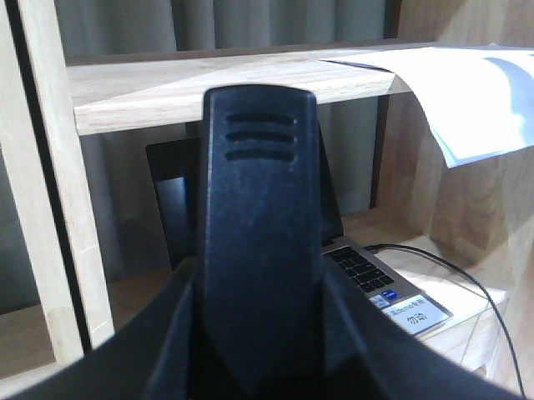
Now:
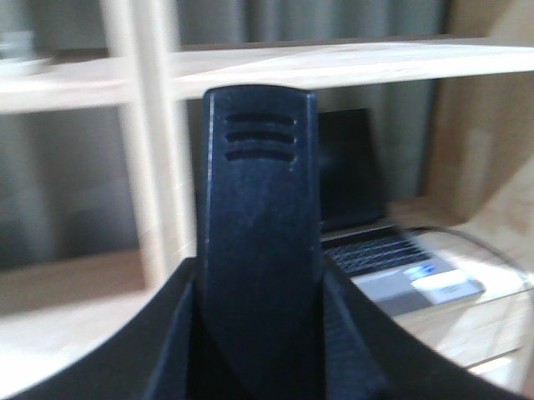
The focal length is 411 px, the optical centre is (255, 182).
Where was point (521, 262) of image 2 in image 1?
[482, 276]
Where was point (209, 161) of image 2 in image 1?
moved
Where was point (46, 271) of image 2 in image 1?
out of view
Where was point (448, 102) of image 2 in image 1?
[397, 110]
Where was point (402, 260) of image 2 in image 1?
[364, 286]
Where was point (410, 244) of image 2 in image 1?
[371, 265]
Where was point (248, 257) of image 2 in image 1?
moved
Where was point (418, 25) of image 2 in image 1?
[364, 29]
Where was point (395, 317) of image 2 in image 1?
hidden
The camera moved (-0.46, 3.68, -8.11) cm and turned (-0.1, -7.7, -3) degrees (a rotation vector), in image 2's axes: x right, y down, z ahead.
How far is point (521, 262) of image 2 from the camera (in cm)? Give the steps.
Same point in image 1: (482, 276)
Lens distortion: small
With the camera's turn undone = (482, 276) rotated by (0.1, 7.7, 3) degrees = (554, 298)
Disparity in y = 298 - 262 = 36 px
Pixels from centre = 298 - 182 = 116 px
Depth = (focal length × move down - pixels from centre × move ahead) / disparity = (411 × 3.68 - 116 × (-8.11)) / 36 = (1512.48 - (-940.76)) / 36 = 2453.24 / 36 = 68.1 cm
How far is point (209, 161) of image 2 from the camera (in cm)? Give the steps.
Same point in image 1: it moved, so can't triangulate
Estimated depth ≈ 10.5 cm
